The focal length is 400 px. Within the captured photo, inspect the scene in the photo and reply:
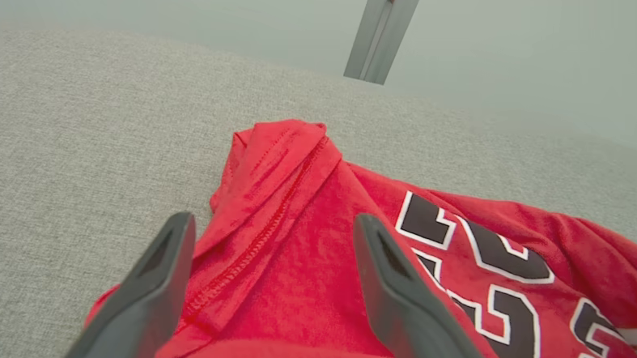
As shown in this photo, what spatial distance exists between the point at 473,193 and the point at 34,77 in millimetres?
334

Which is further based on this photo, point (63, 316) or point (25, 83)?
point (25, 83)

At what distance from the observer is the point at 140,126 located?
256 mm

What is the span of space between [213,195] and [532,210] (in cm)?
17.7

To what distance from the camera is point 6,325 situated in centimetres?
14.0

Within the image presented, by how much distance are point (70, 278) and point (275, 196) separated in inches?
3.98

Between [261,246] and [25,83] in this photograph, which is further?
[25,83]

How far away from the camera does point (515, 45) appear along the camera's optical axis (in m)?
0.756

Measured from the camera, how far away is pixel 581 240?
0.220 metres

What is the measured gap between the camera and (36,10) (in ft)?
2.147

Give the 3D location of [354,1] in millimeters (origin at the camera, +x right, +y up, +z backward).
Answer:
(58, 301, -702)

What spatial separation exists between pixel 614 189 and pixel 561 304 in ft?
0.709

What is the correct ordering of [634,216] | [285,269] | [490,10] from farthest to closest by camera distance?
[490,10] > [634,216] > [285,269]

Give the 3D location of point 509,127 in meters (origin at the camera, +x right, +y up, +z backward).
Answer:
(0.191, 0.051, -0.431)

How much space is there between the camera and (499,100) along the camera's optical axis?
2.684 feet

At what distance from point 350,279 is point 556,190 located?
0.747ft

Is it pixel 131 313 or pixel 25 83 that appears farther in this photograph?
pixel 25 83

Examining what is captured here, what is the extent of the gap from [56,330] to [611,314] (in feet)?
0.854

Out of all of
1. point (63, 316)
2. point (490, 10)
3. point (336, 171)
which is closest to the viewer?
point (63, 316)

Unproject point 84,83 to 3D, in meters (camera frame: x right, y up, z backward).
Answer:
(-0.178, 0.074, -0.284)

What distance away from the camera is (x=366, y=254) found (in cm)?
9.3

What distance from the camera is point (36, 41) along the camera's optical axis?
32.3 cm

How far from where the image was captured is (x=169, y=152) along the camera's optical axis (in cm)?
24.3
